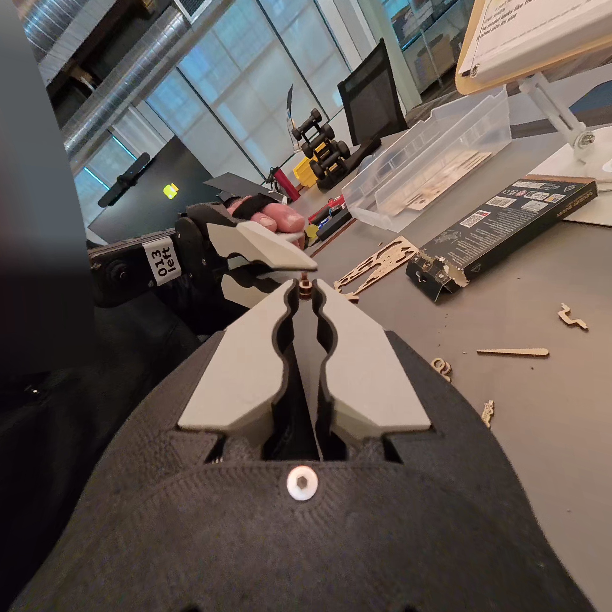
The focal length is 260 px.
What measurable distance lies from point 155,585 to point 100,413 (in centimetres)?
26.2

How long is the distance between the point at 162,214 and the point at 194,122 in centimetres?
203.6

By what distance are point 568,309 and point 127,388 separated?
0.426 metres

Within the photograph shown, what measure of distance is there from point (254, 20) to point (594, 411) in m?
5.853

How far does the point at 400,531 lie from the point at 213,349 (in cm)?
6.8

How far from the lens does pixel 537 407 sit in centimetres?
20.3

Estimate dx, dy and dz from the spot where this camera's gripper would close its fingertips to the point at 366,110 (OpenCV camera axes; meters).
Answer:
(0.367, -1.170, 1.400)

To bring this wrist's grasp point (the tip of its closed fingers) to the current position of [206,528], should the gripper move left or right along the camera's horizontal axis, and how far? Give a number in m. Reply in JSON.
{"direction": "left", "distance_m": 0.017}

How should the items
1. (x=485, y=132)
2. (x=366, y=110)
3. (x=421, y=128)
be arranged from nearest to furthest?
(x=485, y=132)
(x=421, y=128)
(x=366, y=110)

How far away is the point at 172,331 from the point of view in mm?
350

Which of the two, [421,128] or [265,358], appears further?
[421,128]

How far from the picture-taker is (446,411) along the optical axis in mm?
67

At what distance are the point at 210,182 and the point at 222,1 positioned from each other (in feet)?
15.276

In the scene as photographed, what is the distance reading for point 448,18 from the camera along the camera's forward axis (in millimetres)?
3911

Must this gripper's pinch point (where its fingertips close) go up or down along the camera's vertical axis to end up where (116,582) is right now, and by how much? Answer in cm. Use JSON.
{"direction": "down", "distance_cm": 5.6}

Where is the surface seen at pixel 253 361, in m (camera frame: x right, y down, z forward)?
(-0.016, 0.018, 0.081)

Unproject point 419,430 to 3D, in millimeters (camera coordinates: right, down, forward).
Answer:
(28, 31, 63)

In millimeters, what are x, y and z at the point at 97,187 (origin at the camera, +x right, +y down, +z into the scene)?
(-3345, -1901, 4111)

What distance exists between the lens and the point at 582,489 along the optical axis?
0.531ft

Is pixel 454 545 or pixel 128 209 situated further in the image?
pixel 128 209

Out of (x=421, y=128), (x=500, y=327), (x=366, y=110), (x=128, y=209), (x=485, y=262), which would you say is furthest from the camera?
(x=128, y=209)

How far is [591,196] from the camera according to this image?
287 mm

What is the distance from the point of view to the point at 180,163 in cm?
323.5

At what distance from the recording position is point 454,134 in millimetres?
455

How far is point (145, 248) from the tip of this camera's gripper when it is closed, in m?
0.155

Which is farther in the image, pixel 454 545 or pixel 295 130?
pixel 295 130

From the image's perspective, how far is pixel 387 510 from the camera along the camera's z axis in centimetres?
4.6
